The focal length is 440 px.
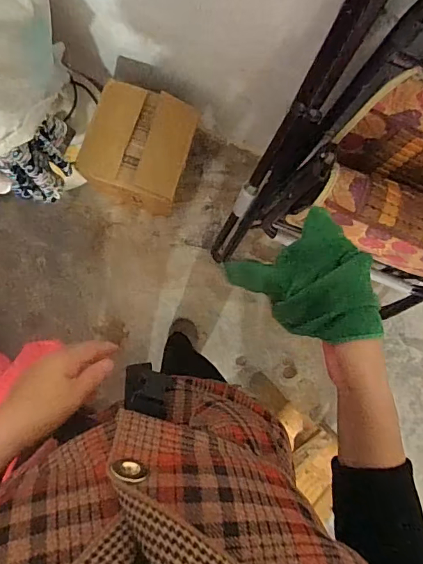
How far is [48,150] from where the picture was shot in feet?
2.842

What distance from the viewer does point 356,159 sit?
0.818 m

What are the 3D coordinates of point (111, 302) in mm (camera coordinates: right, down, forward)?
(-301, 62, 1319)

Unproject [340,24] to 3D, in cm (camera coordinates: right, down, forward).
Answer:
(17.7, -35.3, 60.0)

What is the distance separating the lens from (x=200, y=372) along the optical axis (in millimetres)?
1314

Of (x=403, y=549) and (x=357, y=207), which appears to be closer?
(x=403, y=549)

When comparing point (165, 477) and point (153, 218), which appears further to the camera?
point (153, 218)

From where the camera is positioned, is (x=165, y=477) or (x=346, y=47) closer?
(x=165, y=477)

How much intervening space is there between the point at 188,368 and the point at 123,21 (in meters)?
0.912

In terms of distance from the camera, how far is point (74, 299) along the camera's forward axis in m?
1.311

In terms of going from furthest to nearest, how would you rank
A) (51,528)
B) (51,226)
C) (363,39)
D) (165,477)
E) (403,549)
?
1. (51,226)
2. (363,39)
3. (403,549)
4. (165,477)
5. (51,528)

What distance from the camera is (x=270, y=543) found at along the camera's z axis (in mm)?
243

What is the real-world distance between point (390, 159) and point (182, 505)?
72.4cm

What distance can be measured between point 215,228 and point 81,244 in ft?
1.324

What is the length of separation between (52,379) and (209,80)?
86.6 cm

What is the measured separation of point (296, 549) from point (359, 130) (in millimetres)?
685

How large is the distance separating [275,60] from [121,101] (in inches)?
14.39

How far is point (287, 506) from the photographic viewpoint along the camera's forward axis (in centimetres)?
27.2

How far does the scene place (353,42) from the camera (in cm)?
61.6

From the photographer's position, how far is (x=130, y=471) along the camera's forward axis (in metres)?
0.279

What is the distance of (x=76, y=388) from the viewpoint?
420mm

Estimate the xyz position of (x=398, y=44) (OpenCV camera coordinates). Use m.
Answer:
(0.255, -0.324, 0.596)

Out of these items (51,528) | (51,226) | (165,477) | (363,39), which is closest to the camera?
(51,528)
